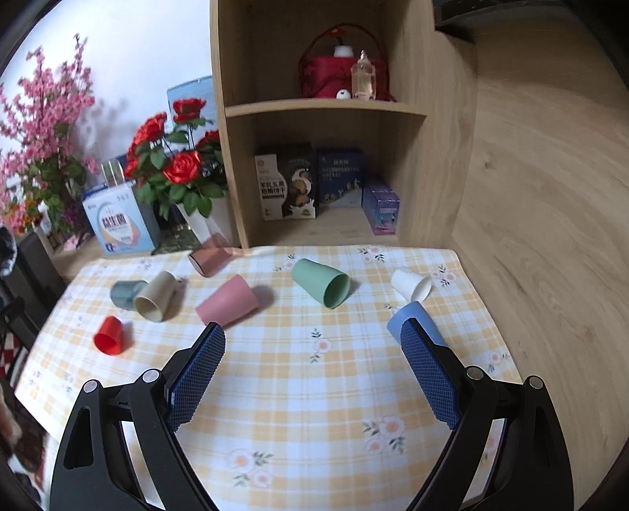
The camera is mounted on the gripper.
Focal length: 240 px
Question: I'd like the distance from the camera to pixel 214,271. Give it in centimetres. Format: JSON
Answer: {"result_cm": 55.7}

Question: Which lies at a shorter distance from the camera: pixel 416,440 or pixel 373,183? Format: JSON
Answer: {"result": "pixel 416,440"}

Question: Is pixel 285,158 less than 30 cm out from the lens? Format: JSON
Answer: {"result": false}

Question: Estimate the camera's range to pixel 349,395. Give it in centimetres. Format: JSON
Answer: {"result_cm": 32.1}

Question: Let me know the depth of pixel 306,170. Give it in centimetres. Format: JSON
Answer: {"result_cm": 68.9}

Question: Pixel 381,311 — depth? Give it in centimetres. Format: JSON
Answer: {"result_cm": 44.7}

